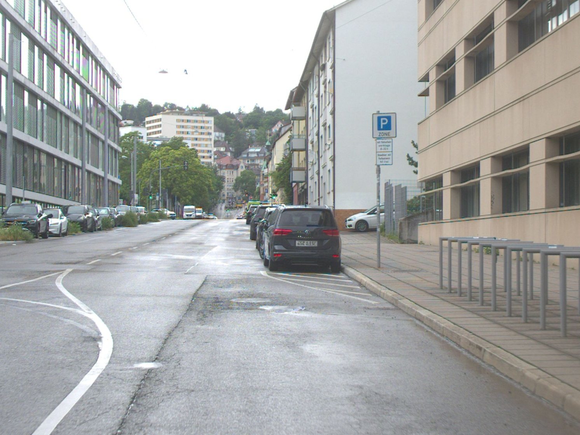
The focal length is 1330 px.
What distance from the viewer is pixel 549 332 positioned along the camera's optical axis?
15294mm

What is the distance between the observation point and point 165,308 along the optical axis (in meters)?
19.6

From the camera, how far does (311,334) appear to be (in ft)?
52.8

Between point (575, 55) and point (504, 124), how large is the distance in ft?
28.6

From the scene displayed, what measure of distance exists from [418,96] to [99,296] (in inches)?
2232

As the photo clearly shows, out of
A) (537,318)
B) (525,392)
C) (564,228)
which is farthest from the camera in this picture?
(564,228)

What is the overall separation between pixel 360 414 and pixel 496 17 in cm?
3227

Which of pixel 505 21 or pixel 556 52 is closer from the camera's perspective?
pixel 556 52

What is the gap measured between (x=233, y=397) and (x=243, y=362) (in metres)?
2.40

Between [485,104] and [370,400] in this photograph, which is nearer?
[370,400]

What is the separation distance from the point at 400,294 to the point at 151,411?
42.0 ft

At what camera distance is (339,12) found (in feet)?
253

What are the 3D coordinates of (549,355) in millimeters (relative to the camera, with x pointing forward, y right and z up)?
(12933, 2505, -1320)

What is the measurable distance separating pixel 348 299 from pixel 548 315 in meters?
5.22

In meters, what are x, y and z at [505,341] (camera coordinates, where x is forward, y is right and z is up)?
(14.31, 2.31, -1.32)

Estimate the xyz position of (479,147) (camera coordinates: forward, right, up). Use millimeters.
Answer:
(43840, 6211, 2284)

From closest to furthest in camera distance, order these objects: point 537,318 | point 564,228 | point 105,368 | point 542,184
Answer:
point 105,368 → point 537,318 → point 564,228 → point 542,184

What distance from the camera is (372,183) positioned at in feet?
252

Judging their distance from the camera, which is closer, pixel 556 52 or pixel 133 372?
pixel 133 372

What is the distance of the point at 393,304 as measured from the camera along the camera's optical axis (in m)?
21.7

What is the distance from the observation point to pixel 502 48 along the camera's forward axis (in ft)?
142

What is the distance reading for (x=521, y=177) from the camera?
39.6m

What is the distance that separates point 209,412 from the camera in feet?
32.8
